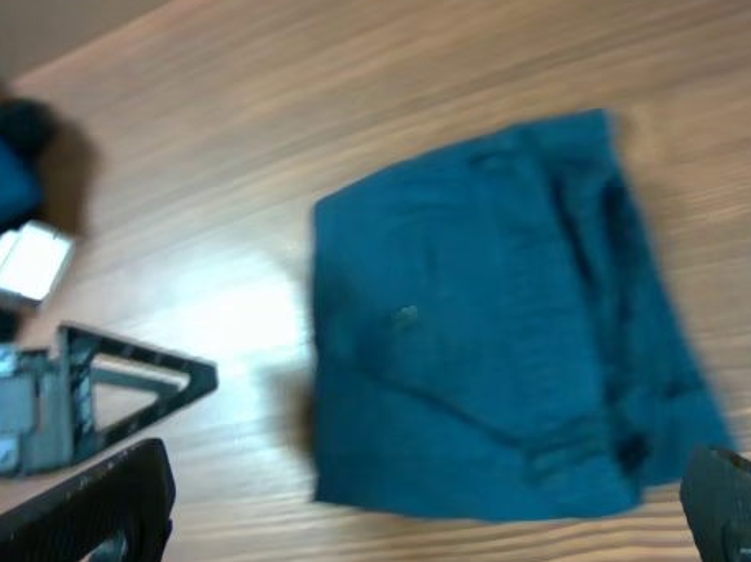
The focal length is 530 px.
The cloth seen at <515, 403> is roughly 25.0 cm across.
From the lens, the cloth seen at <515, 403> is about 33.0 cm away.
